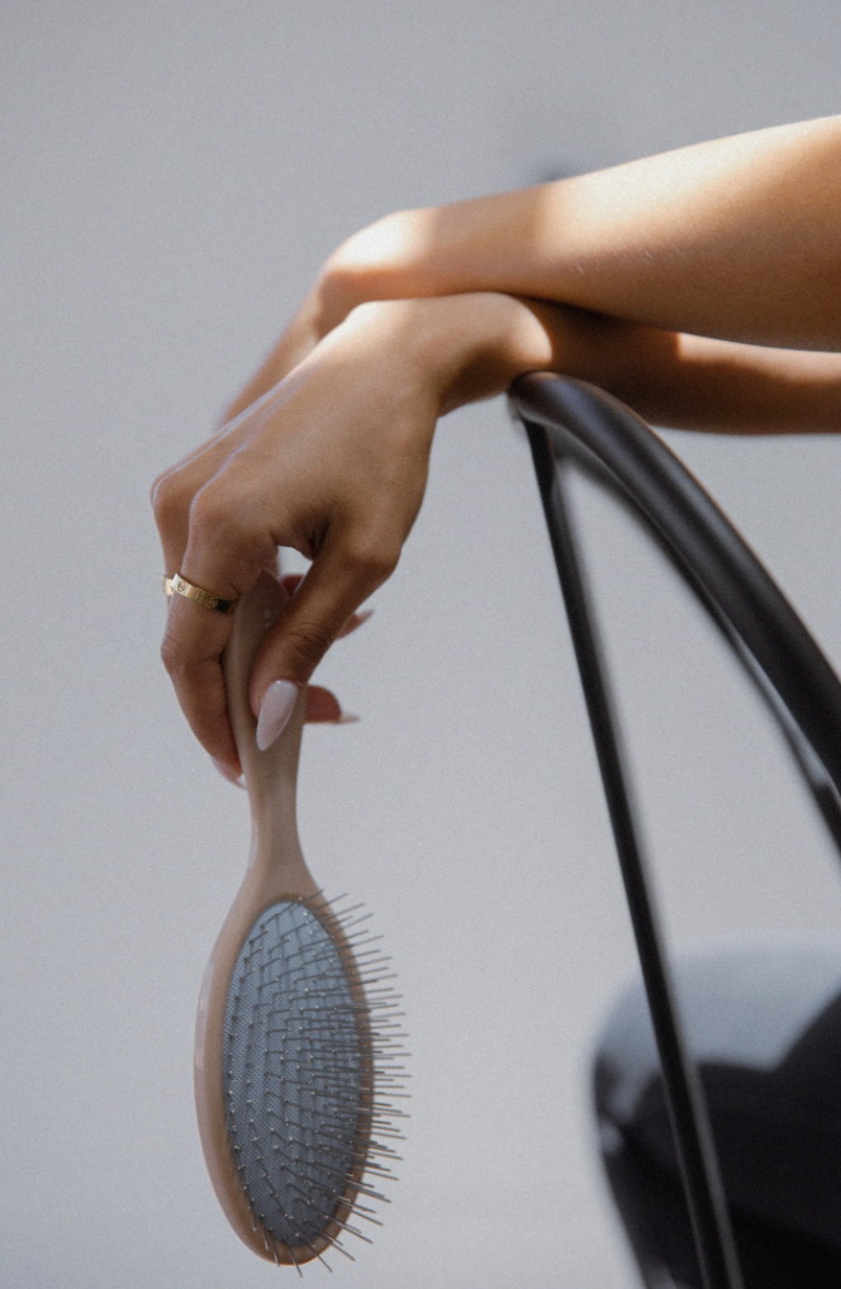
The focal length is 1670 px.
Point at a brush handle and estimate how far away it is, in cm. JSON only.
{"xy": [276, 759], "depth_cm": 58.3}
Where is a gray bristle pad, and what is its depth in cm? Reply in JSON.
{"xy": [291, 1074], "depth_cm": 54.7}
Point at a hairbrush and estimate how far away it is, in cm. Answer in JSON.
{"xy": [293, 1016], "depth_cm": 56.3}
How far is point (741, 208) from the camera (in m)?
0.523
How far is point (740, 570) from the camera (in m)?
0.439
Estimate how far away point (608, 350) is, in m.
0.585
